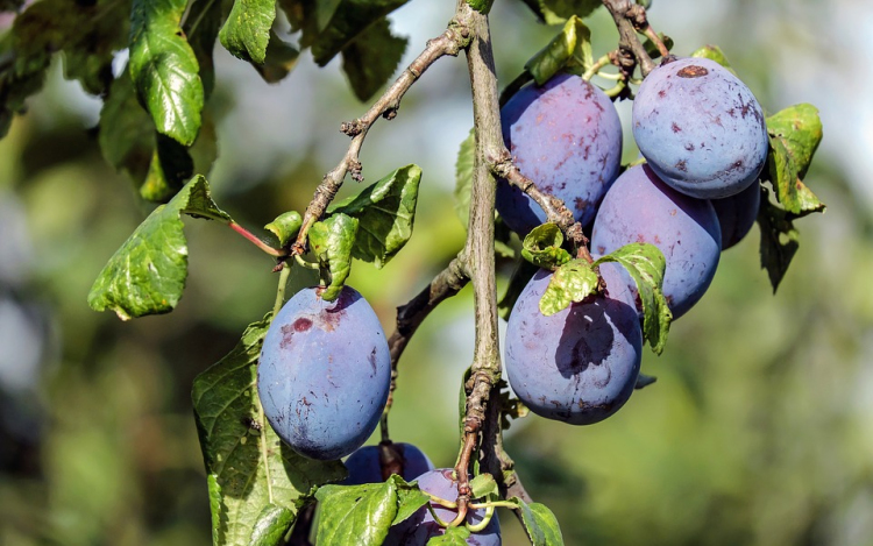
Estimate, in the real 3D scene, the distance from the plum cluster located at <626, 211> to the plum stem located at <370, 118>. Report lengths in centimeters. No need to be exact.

9 centimeters

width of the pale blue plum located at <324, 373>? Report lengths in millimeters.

36 millimeters

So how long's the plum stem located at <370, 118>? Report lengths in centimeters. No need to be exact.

8 centimeters

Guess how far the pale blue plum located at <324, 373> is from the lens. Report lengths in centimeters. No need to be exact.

39 centimeters

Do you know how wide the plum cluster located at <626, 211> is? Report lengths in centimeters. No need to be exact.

7 centimeters

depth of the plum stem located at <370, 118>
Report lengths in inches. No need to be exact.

16 inches

